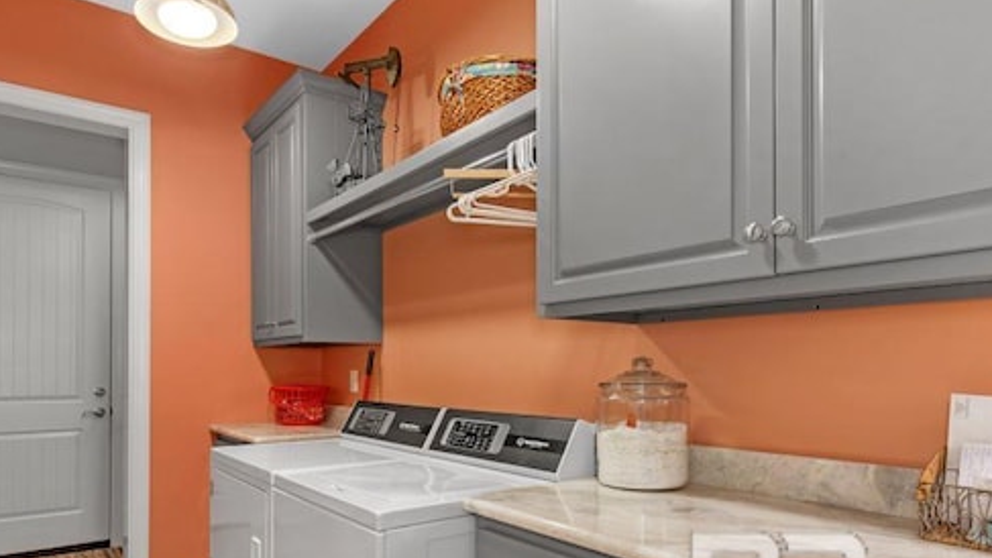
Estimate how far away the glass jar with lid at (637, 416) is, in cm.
153.1
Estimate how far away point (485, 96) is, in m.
1.77
